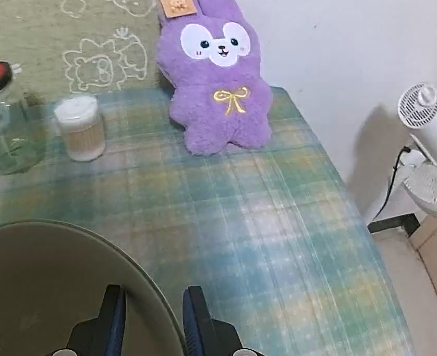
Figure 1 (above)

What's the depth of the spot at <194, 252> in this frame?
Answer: 32.7 cm
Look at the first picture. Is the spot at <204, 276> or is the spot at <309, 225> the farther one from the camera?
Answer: the spot at <309, 225>
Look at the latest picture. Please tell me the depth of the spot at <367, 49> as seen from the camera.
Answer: 54.9 cm
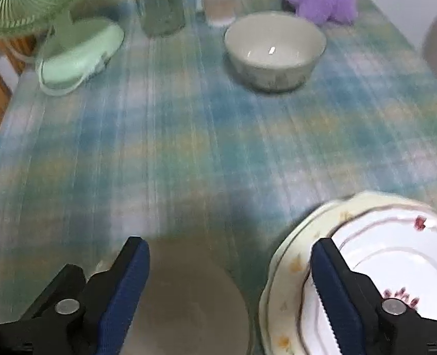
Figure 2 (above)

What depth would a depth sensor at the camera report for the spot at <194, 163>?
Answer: 35.5 cm
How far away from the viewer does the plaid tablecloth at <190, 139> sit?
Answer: 37.3 cm
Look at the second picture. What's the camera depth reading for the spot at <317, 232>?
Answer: 25.6 cm
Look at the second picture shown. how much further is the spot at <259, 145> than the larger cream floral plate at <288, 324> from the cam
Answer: 14.3 cm
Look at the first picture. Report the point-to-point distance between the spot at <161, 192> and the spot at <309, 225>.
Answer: 17.9 cm
